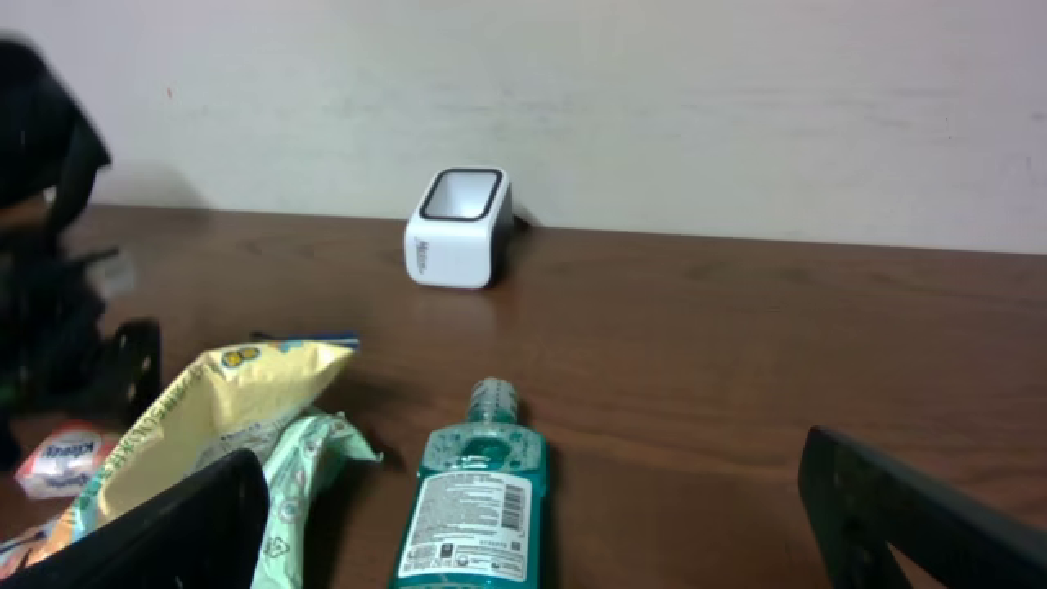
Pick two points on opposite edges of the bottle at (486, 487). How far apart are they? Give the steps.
True size ≈ 6.5 cm
Endpoints: (419, 481), (545, 493)
Size in pixels = sqrt((545 - 419)^2 + (493 - 481)^2) = 127 px
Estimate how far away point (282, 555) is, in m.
0.25
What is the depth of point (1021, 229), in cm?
49.0
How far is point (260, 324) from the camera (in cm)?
48.3
